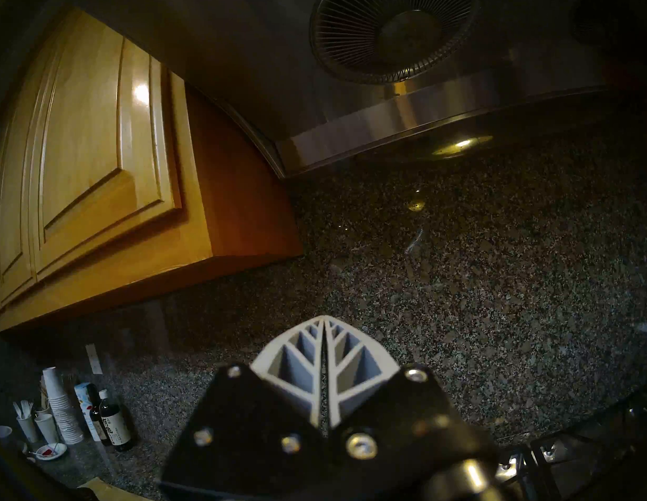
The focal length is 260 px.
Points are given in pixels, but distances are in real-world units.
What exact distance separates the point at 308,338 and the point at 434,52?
386mm

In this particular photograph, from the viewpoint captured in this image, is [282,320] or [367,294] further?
[282,320]

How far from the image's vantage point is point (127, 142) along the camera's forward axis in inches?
10.85

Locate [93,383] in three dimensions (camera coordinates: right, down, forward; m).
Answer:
(-0.809, 0.469, 0.727)

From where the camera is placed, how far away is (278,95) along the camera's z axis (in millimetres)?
343

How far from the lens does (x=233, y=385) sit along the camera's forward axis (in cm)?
7.0

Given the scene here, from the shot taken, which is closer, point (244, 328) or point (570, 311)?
point (570, 311)

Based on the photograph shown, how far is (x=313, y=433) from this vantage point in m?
0.056

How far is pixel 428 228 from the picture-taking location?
0.462 metres

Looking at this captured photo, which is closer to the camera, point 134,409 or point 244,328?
point 244,328

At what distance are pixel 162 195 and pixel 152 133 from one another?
7.8cm

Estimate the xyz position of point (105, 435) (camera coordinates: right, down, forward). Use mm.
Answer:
(-726, 614, 645)

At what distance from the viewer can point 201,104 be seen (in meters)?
0.303

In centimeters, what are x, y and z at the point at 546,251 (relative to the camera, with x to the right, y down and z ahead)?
(39.8, 0.1, 40.4)

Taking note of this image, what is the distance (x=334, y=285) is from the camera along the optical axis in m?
0.512

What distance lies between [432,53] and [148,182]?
383 millimetres

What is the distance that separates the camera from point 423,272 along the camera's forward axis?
465 millimetres

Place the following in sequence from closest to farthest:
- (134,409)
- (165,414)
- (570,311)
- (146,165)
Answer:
(146,165) < (570,311) < (165,414) < (134,409)

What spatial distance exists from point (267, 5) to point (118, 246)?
331mm

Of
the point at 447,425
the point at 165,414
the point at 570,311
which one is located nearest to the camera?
the point at 447,425

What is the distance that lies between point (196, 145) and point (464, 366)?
1.814 feet

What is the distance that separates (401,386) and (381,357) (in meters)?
0.013

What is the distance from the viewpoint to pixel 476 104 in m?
0.384
